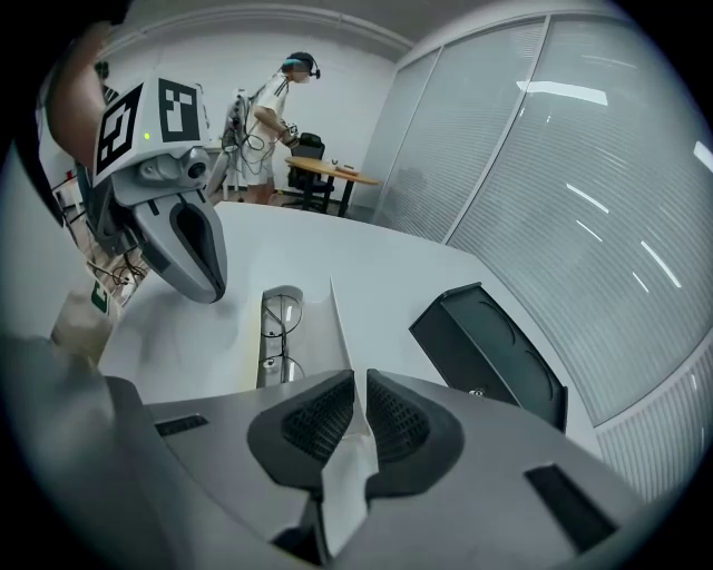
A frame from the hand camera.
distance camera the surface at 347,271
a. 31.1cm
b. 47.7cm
a.
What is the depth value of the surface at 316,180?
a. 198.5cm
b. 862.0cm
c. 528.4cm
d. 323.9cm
a.
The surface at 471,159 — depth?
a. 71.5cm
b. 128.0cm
a.
